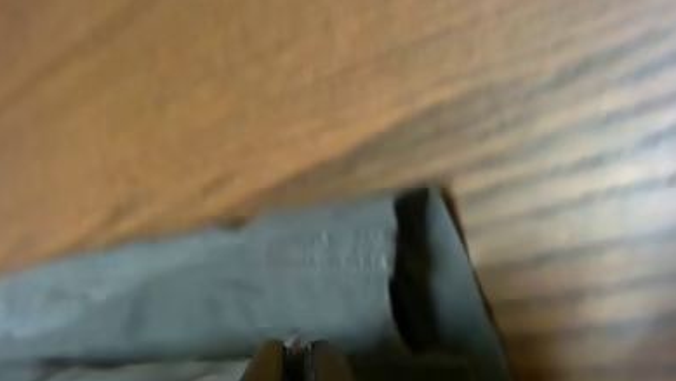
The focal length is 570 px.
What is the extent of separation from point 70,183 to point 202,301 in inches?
4.51

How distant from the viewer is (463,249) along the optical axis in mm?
159

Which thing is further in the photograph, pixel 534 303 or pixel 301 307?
pixel 301 307

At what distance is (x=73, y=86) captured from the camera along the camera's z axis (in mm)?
283

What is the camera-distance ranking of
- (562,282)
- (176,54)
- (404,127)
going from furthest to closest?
(176,54), (404,127), (562,282)

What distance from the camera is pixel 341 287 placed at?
0.182 meters

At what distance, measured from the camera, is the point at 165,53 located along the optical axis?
0.239 meters

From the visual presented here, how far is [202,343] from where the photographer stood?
22.4 cm

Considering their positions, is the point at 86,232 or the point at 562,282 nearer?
the point at 562,282

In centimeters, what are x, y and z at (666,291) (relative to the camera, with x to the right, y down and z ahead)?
(7.4, 2.3, 13.4)

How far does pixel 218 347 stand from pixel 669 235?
0.516ft

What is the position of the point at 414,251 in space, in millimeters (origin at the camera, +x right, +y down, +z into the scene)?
(22, 18, 168)

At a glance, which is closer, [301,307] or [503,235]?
[503,235]

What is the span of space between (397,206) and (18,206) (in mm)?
253

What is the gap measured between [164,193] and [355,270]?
0.103 meters

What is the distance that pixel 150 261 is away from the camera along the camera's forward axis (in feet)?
0.795

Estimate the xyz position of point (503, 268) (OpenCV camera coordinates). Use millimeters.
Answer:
(44, 21, 155)

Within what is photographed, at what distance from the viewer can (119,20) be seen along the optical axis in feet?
0.850

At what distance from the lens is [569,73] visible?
0.145 metres

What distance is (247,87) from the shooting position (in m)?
0.210

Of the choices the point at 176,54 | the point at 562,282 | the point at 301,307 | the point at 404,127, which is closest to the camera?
the point at 562,282

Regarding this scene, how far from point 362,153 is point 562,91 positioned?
6.2cm

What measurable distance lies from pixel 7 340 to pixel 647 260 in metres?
0.325
